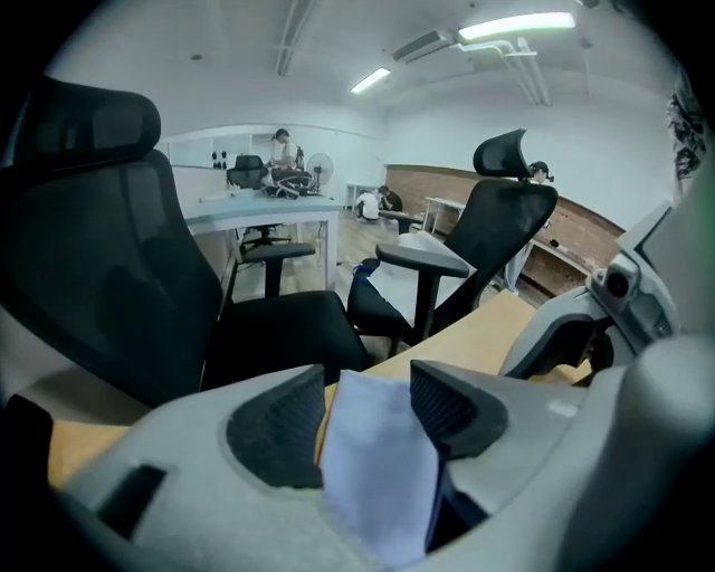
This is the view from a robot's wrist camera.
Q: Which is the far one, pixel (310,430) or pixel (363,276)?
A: Pixel (363,276).
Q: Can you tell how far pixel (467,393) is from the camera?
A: About 51mm.
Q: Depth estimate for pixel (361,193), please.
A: About 4343mm.
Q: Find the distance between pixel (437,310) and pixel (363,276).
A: About 390mm.
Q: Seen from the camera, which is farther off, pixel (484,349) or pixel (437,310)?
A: Pixel (437,310).
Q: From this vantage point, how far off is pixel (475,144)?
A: About 2194mm.
